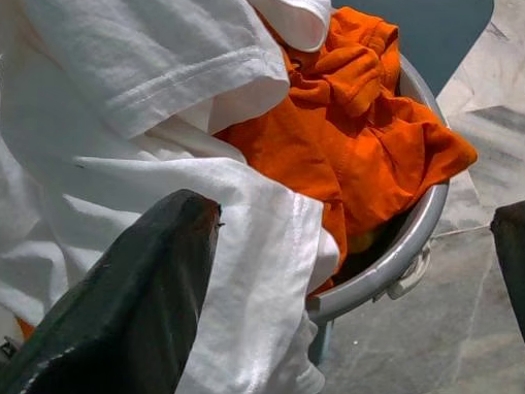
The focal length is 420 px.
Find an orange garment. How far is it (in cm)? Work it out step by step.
Location: (357, 148)
Opposite edges: (284, 52), (403, 209)
Apparent size = √((403 - 284)² + (209 - 52)²) = 197 px
Actual size ≈ 14.1 cm
Depth = focal length · actual size / apparent size = 420 · 14.1 / 197 = 30.1 cm
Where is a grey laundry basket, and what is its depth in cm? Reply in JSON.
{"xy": [395, 269], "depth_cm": 26.5}
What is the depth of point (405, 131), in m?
0.313
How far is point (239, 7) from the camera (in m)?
0.203
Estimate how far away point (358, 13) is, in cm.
36.9
